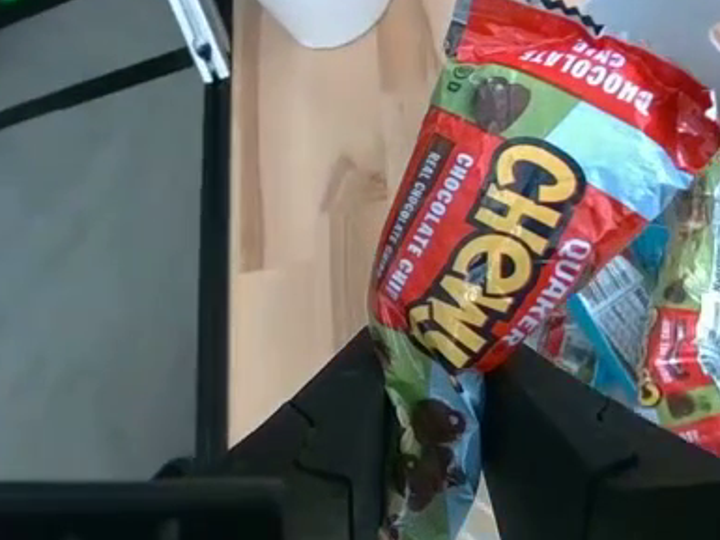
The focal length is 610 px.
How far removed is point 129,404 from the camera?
4.571 ft

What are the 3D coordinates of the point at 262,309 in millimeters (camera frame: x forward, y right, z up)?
(330, -52, -21)

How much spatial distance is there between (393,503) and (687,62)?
0.718 ft

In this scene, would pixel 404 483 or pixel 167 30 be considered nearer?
pixel 404 483

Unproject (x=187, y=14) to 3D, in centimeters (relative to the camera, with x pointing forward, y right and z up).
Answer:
(36.7, -10.4, 15.5)

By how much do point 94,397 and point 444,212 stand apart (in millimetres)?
1525

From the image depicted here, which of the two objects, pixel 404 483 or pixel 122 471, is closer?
pixel 404 483

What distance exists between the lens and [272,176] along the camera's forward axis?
1.140 ft

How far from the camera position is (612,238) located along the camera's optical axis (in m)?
0.076

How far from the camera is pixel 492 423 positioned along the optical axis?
0.296 ft

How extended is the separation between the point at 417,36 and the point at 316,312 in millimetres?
160

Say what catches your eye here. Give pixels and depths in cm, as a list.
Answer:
- red-wrapped granola bar [539, 200]: 7.7 cm

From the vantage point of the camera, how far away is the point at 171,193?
1495 mm

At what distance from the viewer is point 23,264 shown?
5.400 ft

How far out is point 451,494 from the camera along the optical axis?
0.286ft

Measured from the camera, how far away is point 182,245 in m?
1.439

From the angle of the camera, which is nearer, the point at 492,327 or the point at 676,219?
the point at 492,327

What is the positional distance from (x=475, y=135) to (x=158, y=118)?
1631 millimetres
